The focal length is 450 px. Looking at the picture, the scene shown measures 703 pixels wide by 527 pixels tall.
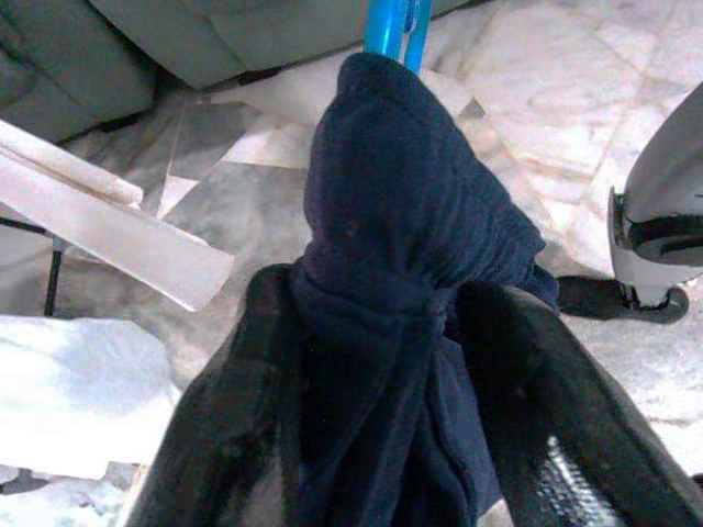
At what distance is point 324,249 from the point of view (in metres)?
0.077

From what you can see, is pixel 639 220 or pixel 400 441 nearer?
pixel 400 441

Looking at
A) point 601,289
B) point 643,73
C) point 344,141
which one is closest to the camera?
point 344,141

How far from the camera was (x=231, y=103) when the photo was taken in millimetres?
1096

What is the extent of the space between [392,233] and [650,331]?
0.757 m

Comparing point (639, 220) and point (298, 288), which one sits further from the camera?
point (639, 220)

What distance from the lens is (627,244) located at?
425 mm

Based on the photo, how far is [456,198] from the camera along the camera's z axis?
79 millimetres

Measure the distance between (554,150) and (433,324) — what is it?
87.1cm

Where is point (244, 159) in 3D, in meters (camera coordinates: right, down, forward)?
(-0.258, -0.243, 1.018)

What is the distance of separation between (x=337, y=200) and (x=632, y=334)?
75.4cm

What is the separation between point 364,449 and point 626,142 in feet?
3.024

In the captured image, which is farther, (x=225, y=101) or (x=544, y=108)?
(x=225, y=101)

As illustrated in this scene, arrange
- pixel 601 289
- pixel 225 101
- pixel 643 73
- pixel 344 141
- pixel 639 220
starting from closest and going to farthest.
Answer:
pixel 344 141, pixel 639 220, pixel 601 289, pixel 643 73, pixel 225 101

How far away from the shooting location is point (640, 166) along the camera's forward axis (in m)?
0.372

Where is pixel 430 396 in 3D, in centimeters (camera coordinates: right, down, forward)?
(1.5, 2.7, 9.0)

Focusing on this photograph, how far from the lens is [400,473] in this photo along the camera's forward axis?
84 mm

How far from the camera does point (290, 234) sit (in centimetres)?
91.3

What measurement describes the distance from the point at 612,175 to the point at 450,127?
2.794 ft

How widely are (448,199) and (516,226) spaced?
0.045 m

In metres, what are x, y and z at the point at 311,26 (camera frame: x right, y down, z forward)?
(-0.095, -0.512, 0.939)

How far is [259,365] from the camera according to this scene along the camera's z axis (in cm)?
6.7

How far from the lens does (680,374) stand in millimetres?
642
